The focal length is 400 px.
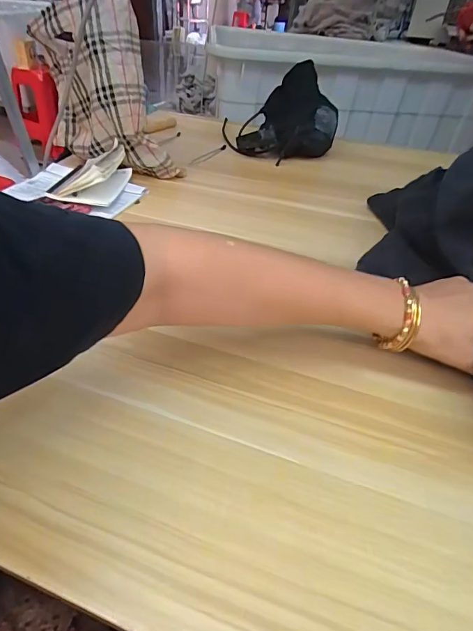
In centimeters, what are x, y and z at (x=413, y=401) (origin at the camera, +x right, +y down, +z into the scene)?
(16.2, 7.9, 37.5)

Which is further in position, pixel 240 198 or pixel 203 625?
pixel 240 198

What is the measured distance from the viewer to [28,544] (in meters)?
0.264

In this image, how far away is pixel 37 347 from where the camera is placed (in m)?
0.226

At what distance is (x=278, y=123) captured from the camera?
0.785 meters

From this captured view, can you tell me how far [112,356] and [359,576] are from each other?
268 mm

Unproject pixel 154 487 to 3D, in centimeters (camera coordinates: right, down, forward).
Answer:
(-6.2, 12.9, 30.1)

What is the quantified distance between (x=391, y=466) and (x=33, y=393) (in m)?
0.309

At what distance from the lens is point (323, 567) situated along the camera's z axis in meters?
0.270

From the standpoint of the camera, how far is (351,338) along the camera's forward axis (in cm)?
43.2

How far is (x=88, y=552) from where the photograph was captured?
264 mm

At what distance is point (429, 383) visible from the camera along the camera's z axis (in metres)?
0.393

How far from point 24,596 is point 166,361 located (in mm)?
778

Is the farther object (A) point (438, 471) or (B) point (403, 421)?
(B) point (403, 421)

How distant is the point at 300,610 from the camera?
25.1 cm

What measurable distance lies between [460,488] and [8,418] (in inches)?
14.43

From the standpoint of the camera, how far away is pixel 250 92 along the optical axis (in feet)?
3.532

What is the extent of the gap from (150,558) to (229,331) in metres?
0.216

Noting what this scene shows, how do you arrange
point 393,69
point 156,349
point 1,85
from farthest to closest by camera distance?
1. point 393,69
2. point 1,85
3. point 156,349

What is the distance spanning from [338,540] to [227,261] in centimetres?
21.3

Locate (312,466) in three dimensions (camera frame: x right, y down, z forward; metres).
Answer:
(0.059, 0.118, 0.321)

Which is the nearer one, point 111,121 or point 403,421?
point 403,421

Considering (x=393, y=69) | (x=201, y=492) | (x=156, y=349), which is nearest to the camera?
(x=201, y=492)
